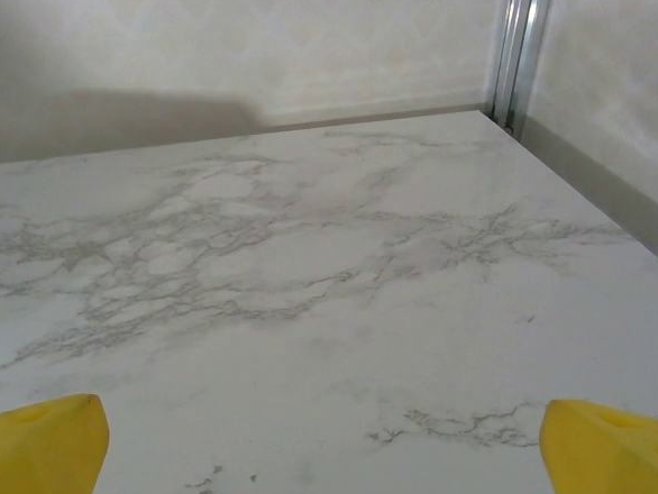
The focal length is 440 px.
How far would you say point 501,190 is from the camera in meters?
0.35

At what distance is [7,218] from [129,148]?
15.0cm

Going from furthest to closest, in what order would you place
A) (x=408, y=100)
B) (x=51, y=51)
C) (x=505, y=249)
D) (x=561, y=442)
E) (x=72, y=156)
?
(x=408, y=100) > (x=72, y=156) > (x=51, y=51) > (x=505, y=249) > (x=561, y=442)

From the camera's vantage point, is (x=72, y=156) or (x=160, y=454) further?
(x=72, y=156)

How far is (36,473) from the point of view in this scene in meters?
0.07

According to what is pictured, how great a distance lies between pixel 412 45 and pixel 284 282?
12.14 inches

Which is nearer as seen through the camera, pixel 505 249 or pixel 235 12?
pixel 505 249

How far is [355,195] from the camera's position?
349 millimetres

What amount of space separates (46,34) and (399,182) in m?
0.34

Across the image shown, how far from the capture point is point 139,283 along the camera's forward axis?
27.5 cm

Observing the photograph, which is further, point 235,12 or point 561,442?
point 235,12

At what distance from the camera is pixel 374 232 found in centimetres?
30.8

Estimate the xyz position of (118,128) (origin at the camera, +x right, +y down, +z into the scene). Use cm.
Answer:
(-21.6, -12.2, 44.8)

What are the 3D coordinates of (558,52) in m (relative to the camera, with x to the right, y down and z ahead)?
(0.213, -0.181, 0.411)

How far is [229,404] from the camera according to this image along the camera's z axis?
0.20 m

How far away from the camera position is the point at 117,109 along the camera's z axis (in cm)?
43.6

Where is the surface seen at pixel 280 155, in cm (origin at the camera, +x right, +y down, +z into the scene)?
(-4.6, -8.5, 41.2)

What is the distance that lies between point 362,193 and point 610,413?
279 mm

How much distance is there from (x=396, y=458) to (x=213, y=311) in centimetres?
12.8

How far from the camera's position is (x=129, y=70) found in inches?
16.36

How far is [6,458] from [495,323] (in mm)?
221

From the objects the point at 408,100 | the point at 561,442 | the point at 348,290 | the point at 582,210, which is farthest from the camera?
the point at 408,100

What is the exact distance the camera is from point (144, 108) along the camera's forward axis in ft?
1.44
